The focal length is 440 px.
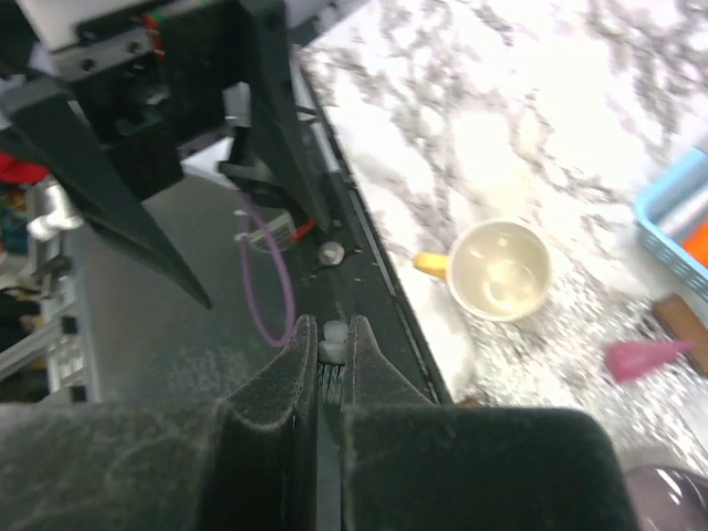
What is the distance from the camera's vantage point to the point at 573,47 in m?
0.448

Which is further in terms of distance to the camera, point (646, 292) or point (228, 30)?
point (646, 292)

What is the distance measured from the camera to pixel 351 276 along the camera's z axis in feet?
1.668

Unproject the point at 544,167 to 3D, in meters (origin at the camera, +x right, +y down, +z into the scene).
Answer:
(0.191, -0.103, 0.439)

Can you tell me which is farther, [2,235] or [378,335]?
[2,235]

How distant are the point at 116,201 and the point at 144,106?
5.3cm

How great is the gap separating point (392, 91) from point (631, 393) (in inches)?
16.24

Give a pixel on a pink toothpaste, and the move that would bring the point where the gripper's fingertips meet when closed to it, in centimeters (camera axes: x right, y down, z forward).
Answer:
(647, 356), offset (17.4, 3.2, 9.9)

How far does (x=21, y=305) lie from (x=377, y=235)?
5.282 feet

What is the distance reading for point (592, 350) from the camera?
15.46 inches

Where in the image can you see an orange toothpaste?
[697,239]

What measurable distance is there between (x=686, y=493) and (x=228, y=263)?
529 millimetres

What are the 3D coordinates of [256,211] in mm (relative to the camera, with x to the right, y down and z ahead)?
(-134, -75, 575)

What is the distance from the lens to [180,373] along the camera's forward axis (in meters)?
0.588

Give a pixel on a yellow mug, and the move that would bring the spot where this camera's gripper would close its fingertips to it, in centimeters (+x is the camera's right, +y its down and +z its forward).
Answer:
(503,269), offset (15.4, -1.9, 28.8)

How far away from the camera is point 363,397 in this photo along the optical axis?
0.258 ft

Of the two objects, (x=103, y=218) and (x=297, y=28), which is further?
(x=297, y=28)

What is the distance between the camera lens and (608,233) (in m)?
0.404

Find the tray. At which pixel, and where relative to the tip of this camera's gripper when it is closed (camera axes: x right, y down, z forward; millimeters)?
(673,212), offset (288, -69, 233)

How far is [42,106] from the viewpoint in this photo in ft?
0.521

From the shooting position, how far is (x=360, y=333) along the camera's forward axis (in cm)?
12.0
